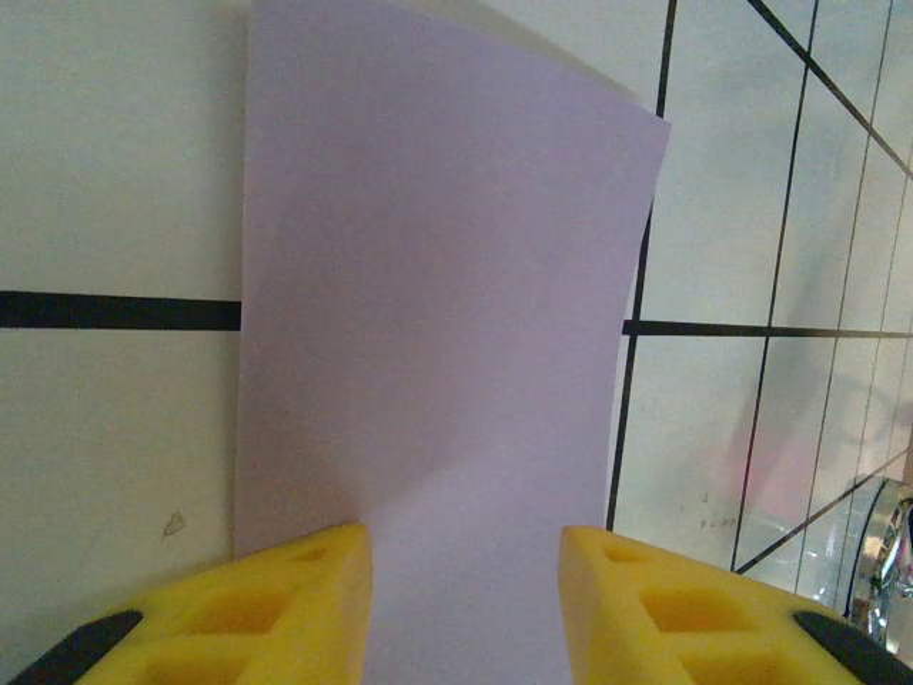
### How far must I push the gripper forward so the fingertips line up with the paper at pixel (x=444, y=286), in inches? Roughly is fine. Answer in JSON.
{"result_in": 1}

